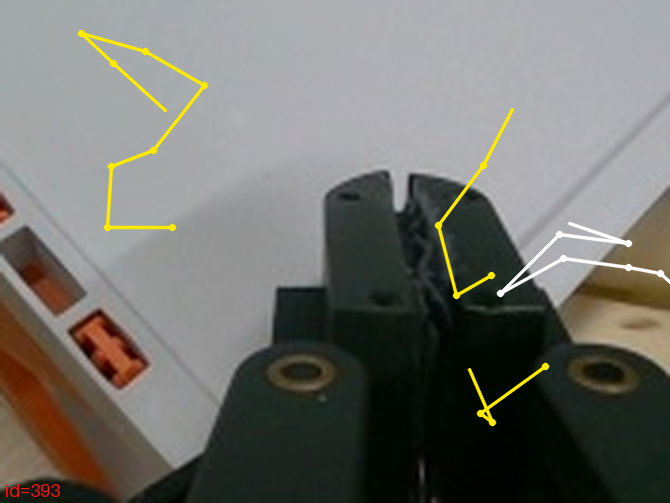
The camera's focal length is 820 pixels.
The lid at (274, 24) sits 12.7 cm from the camera.
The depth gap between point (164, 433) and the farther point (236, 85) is 3.6 cm.
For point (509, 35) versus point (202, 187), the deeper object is point (509, 35).
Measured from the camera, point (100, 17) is 12.1 cm away.
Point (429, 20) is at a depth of 13.4 cm.
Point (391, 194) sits 9.7 cm from the camera.
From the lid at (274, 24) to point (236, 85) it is 1.3 cm.
